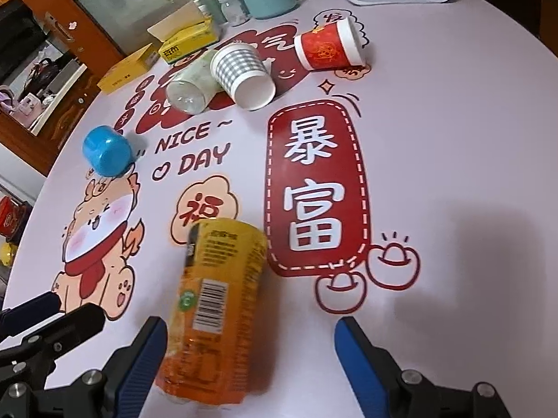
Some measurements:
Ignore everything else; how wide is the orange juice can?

52 millimeters

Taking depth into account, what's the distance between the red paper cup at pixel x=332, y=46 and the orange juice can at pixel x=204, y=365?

346 millimeters

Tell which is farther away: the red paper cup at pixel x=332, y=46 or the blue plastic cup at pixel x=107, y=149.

the blue plastic cup

